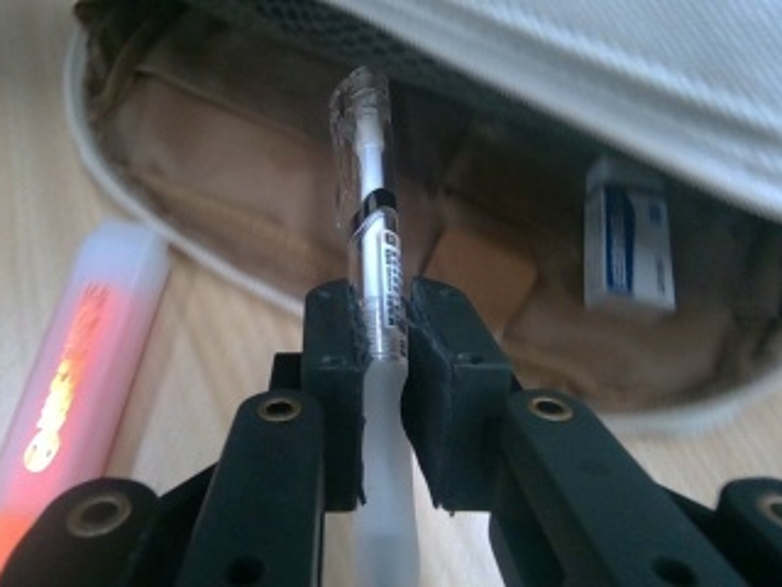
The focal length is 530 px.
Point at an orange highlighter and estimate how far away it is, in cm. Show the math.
Pixel: (54, 448)
Opposite edges: (23, 396), (114, 432)
Size in pixels = sqrt((114 - 23)^2 + (432 - 396)^2) = 98 px
Actual size: about 2.4 cm
Depth = focal length * actual size / size in pixels = 530 * 2.4 / 98 = 13.0 cm
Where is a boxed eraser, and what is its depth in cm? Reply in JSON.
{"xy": [626, 275], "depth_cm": 12.8}
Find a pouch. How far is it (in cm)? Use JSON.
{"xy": [204, 79], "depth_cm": 17.0}
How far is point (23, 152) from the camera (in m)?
0.176
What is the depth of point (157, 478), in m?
0.136
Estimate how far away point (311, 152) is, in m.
0.162
